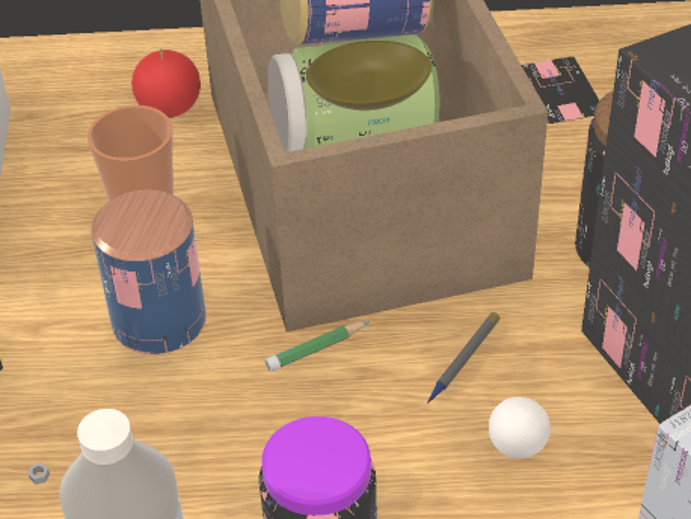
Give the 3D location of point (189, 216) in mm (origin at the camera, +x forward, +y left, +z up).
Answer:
(1035, 114, 31)

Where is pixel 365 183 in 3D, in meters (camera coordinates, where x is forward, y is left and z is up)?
(1.010, -0.014, 0.054)

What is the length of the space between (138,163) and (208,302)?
12.3 cm

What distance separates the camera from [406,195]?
1.029 metres

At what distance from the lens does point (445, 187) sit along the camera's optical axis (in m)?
1.034

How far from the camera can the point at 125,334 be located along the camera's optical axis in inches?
42.20

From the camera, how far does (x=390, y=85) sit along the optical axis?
110.6 cm

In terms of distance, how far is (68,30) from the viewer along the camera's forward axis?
1.516m

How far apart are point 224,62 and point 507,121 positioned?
0.848 feet

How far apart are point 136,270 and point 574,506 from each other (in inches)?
13.66

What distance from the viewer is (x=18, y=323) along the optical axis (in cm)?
111.1

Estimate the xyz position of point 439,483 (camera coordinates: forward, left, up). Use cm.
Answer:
(99.4, -6.6, -15.6)

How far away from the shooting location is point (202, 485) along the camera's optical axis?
99.8 cm

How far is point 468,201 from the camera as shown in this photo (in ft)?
3.445

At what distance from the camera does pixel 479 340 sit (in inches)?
42.37
